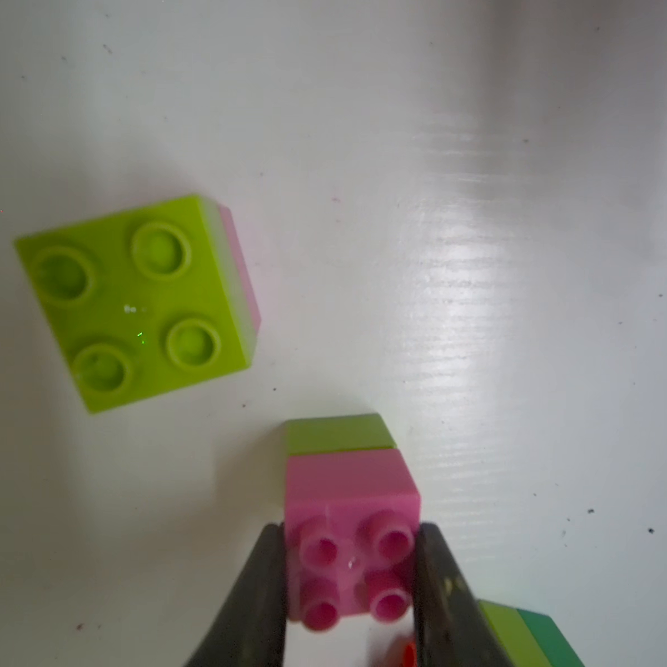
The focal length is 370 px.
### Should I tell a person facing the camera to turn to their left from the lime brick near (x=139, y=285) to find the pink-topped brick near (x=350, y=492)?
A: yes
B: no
A: yes

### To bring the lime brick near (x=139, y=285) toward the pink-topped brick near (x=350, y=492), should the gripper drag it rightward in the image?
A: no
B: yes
B: yes

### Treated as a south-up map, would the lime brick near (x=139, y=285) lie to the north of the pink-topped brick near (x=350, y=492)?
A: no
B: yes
A: no

